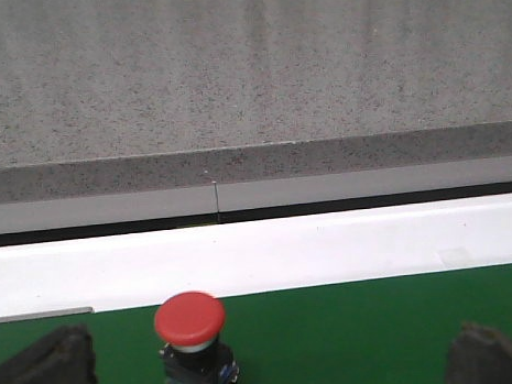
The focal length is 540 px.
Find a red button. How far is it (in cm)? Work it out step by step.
Pixel: (189, 319)
Endpoints: (154, 319), (224, 319)
Size in pixels = 224 - 154 = 70 px
Physical size ≈ 3.6 cm
Distance = focal length * physical size / size in pixels = 540 * 3.6 / 70 = 27.8 cm
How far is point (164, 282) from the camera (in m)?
0.509
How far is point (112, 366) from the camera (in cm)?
35.9
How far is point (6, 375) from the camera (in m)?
0.081
